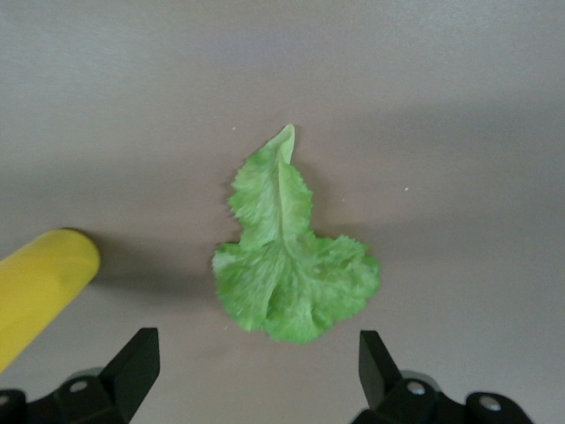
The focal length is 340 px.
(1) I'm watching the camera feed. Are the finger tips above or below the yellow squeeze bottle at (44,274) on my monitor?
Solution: The finger tips appear below the yellow squeeze bottle at (44,274) in the photo.
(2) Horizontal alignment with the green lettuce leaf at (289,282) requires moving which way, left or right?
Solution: Confirmed: right.
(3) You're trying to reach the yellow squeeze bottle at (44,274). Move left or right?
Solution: Confirmed: left.
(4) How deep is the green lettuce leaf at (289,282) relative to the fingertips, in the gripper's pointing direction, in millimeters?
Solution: I'd say 96 mm.
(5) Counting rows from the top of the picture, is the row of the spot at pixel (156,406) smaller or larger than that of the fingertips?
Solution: The row number is larger for the spot at pixel (156,406).
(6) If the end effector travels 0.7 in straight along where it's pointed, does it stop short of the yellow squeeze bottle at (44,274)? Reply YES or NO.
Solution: YES
